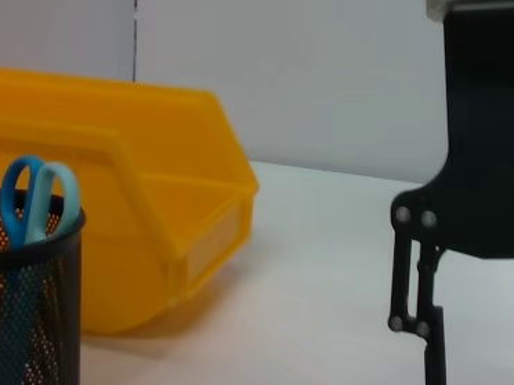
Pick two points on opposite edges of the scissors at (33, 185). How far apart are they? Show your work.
True size ≈ 3.0 cm
Endpoints: (24, 156), (46, 222)
Size in pixels = √((46 − 24)² + (222 − 156)²) = 70 px
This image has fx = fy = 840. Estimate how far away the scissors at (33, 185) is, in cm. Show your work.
Depth = focal length × true size ÷ size in pixels = 840 × 3.0 ÷ 70 = 36.0 cm
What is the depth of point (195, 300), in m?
0.524
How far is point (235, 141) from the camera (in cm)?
56.0
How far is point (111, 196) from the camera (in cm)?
43.6
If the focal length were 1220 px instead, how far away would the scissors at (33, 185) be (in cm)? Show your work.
Depth = focal length × true size ÷ size in pixels = 1220 × 3.0 ÷ 70 = 52.3 cm
